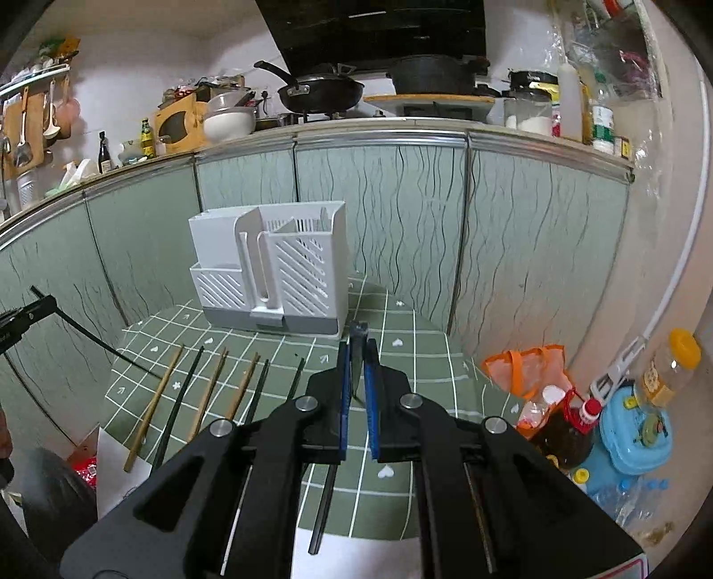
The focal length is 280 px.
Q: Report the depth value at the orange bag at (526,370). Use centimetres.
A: Depth: 53.9 centimetres.
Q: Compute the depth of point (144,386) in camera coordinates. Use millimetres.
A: 295 millimetres or so.
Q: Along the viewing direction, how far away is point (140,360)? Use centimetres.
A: Estimated at 33.8 centimetres.
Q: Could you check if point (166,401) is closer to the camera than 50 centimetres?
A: yes
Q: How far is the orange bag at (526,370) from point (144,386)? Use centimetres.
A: Estimated: 76.4 centimetres.
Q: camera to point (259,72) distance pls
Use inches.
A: Roughly 43.4 inches.
